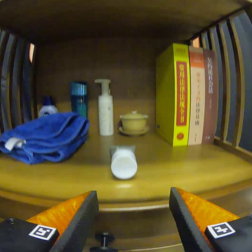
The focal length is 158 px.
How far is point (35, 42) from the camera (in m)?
0.37
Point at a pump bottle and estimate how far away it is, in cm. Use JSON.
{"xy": [105, 107], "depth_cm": 44.5}
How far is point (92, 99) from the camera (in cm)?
46.9
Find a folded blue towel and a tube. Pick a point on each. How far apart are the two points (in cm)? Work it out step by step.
Folded blue towel: pixel (45, 137), depth ~ 26.1 cm
Tube: pixel (123, 162), depth ~ 21.1 cm
Gap in the image plane ~ 15.7 cm
Depth gap = 26.1 - 21.1 = 5.0 cm
Straight-line distance = sqrt(gap in the image plane**2 + depth gap**2) = sqrt(15.7**2 + 5.0**2) = 16.5 cm
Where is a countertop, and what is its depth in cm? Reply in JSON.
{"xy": [187, 170], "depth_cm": 23.6}
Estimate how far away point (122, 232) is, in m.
0.16
